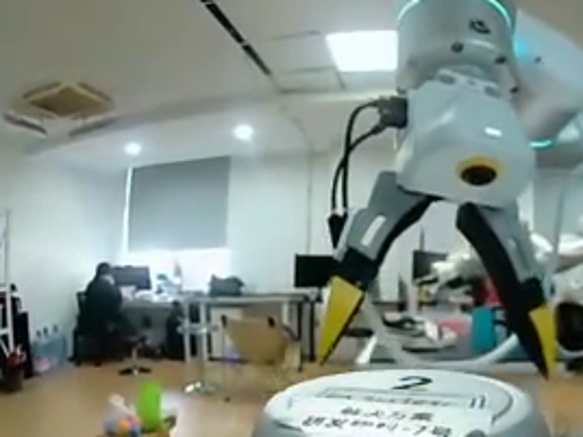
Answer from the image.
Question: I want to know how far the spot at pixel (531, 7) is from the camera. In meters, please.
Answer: About 2.31 m.

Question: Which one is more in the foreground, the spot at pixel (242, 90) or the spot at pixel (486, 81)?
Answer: The spot at pixel (486, 81), it seems.

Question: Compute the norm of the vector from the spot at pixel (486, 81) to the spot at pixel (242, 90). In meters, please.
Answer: Just about 3.94 m.

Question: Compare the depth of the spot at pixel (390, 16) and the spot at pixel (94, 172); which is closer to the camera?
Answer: The spot at pixel (390, 16) is the nearer one.

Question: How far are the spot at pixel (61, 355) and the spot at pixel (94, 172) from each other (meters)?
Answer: The distance is about 2.19 m.

